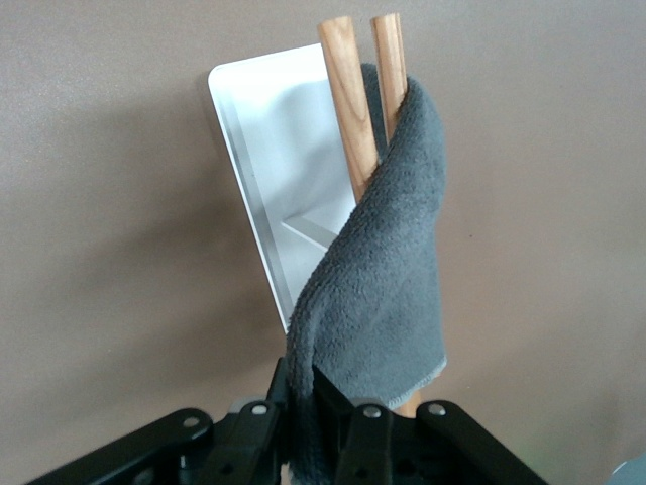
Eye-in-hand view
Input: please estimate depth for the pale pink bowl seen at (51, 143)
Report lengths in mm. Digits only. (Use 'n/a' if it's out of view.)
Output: n/a
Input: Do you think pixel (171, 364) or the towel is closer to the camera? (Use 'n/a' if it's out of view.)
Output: towel
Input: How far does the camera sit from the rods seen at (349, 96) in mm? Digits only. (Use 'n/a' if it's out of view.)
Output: 171
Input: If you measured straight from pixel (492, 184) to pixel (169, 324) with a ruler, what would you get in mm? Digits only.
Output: 329
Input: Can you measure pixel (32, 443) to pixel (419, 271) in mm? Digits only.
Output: 292
